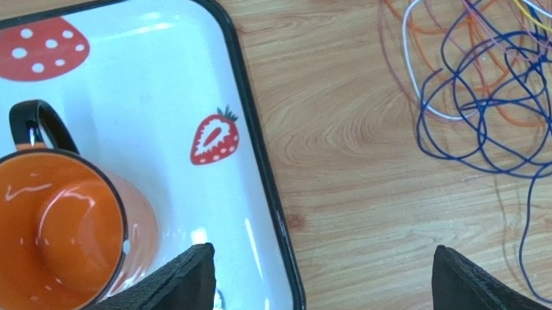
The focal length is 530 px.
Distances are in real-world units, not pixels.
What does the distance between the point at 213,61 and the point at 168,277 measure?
279mm

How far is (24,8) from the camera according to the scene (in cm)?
39.1

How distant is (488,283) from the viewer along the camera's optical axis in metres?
0.106

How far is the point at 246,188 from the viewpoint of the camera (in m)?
0.366

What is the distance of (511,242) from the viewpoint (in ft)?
1.198

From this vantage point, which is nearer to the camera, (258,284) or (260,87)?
(258,284)

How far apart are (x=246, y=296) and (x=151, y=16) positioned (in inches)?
7.95

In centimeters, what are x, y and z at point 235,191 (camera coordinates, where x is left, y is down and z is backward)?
(2.7, 2.6, -36.6)

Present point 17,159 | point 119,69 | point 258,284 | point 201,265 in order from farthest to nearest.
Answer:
1. point 119,69
2. point 258,284
3. point 17,159
4. point 201,265

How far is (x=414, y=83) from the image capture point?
38.3 centimetres

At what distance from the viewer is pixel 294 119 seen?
1.244ft

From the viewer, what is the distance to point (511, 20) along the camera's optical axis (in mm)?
391

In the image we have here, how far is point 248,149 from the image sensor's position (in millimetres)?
368

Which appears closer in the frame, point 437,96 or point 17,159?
point 17,159

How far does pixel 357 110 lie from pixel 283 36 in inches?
2.94

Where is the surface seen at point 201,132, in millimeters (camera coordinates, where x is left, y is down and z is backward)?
(50, -15, -373)

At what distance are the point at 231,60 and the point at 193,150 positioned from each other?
2.61 inches

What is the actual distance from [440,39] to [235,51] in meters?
0.150

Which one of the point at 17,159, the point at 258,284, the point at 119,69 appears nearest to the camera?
the point at 17,159

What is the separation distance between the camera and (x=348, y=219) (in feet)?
1.208

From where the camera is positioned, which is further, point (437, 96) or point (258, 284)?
point (437, 96)

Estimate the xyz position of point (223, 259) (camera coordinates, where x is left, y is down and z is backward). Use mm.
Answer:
(34, 71, -359)

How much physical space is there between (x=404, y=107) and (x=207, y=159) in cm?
14.5
